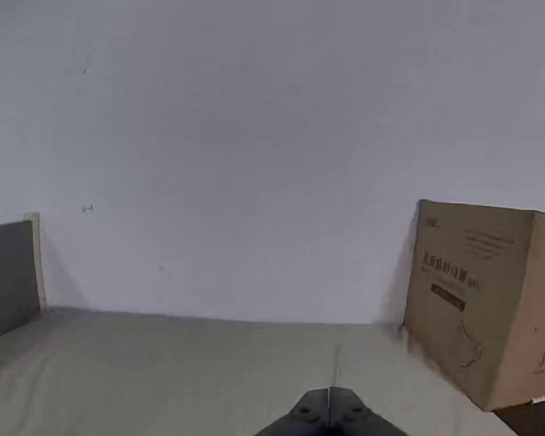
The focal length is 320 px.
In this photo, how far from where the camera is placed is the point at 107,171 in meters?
1.104

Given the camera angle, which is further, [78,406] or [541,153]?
[541,153]

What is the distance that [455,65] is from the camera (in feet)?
3.349

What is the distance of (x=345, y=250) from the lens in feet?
3.666

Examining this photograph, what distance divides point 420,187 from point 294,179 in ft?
1.536

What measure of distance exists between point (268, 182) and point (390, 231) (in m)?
0.474

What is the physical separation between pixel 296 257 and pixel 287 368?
16.88 inches

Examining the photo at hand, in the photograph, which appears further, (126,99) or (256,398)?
(126,99)

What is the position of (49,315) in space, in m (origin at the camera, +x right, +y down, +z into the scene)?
(-0.876, 0.333, 1.008)

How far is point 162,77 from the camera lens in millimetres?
1078

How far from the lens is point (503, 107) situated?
1019 millimetres

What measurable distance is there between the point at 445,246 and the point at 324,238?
42.0 centimetres

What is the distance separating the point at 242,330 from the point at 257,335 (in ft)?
0.213

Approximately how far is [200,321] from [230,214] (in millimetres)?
397

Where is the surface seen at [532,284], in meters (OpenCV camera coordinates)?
(0.553, 0.127, 0.509)

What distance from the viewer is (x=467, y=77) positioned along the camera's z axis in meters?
1.022

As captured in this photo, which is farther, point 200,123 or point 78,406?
point 200,123

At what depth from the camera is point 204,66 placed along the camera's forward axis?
1.072 metres

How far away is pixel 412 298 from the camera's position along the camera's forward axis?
1069mm

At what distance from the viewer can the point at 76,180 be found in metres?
1.106

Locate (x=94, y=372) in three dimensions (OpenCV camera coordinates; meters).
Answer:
(-0.483, 0.374, 0.686)
